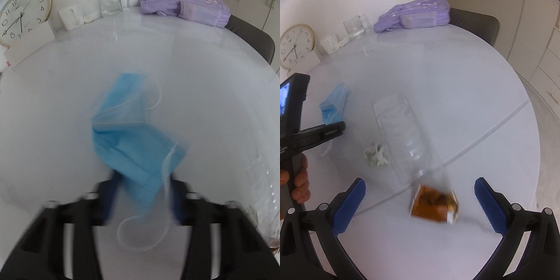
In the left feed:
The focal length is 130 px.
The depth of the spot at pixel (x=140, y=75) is 6.9 inches.
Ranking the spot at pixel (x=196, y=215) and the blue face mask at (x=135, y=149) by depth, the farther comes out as the blue face mask at (x=135, y=149).
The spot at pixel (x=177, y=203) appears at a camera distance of 3.1 inches.
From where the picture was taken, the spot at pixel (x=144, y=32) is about 9.2 inches away.
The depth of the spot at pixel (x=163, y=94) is 6.4 inches.
